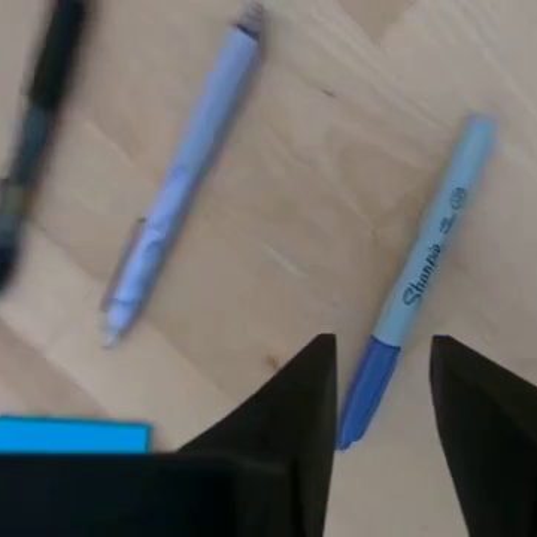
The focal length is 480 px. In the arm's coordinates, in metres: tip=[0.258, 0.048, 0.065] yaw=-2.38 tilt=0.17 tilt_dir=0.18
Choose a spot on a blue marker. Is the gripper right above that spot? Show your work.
Blue marker: pixel (415, 291)
Where the gripper would land: (392, 267)
Gap right in the image ~ 0.009 m
Gap up in the image ~ -0.006 m
Image right, in the arm's axes = (cos(yaw), sin(yaw)) = (cos(-2.38), sin(-2.38)) = (-0.724, -0.690)
Image up, in the arm's axes = (-sin(yaw), cos(yaw)) = (0.690, -0.724)
Move = gap right * image right + gap up * image up = 0.009 * (-0.724, -0.690) + (-0.006) * (0.690, -0.724) = (-0.011, -0.002) m
Target = tip + move = (0.258, 0.048) + (-0.011, -0.002) = (0.247, 0.046) m
Distance to move = sqrt((-0.011)**2 + (-0.002)**2) = 0.011 m
Lined up (within 0.02 m)? 0.011 < 0.02, so yes
